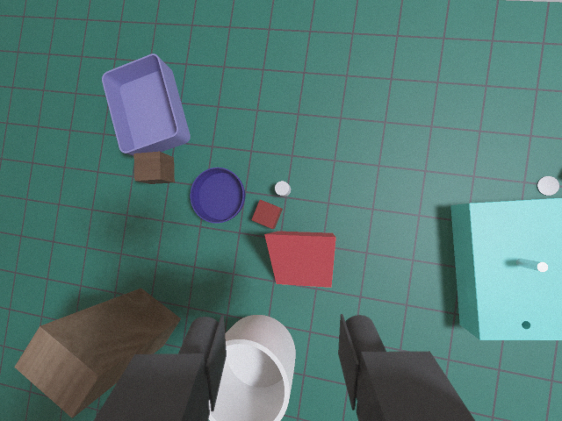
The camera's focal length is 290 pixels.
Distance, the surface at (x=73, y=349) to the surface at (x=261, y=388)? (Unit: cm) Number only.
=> 20.9
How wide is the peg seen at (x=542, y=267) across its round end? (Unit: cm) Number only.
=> 0.8
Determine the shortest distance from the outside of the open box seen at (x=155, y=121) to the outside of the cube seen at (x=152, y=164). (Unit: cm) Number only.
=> 0.4
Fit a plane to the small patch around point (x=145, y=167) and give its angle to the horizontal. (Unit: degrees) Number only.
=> 0
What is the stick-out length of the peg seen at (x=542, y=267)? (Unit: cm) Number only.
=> 2.8
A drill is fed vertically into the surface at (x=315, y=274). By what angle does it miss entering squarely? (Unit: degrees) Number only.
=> 52
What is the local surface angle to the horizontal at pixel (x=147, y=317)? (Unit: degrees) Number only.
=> 90
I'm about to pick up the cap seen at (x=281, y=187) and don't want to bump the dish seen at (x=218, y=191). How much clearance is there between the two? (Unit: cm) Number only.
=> 3.7
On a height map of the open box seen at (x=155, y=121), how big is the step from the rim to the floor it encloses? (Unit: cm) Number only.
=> 3.0
